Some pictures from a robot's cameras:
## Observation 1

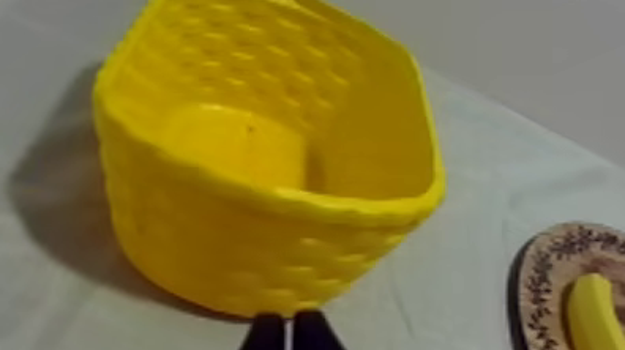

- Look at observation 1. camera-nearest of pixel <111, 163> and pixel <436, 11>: pixel <111, 163>
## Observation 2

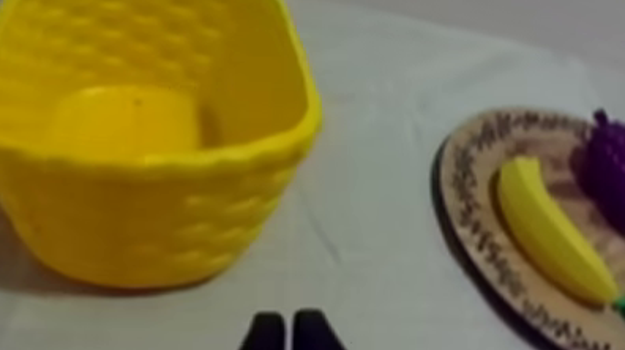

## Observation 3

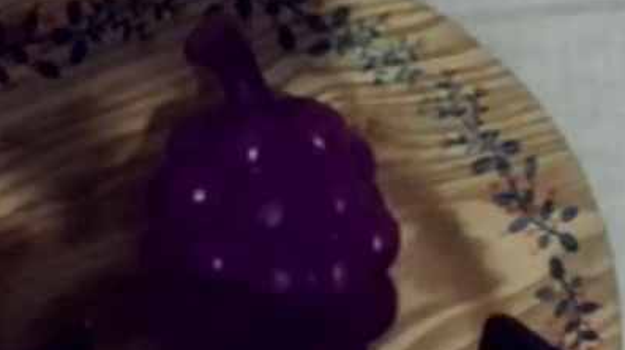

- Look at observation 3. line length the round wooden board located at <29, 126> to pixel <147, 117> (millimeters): 39
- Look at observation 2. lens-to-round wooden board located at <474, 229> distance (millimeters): 421
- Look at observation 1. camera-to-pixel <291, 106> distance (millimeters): 489
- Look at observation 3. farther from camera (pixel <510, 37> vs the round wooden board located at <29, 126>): pixel <510, 37>
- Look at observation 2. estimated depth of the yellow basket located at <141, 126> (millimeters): 444
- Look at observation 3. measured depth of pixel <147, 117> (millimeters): 189
